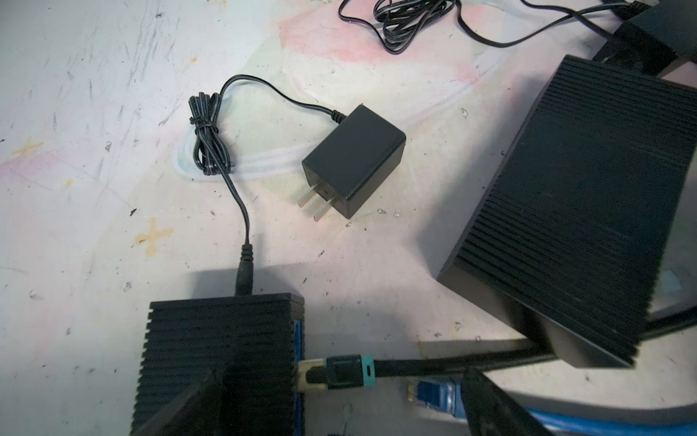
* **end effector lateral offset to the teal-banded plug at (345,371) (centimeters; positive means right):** 0.4
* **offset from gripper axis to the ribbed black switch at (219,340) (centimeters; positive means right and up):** (-5.0, 0.5)
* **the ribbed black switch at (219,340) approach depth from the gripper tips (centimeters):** 1.4
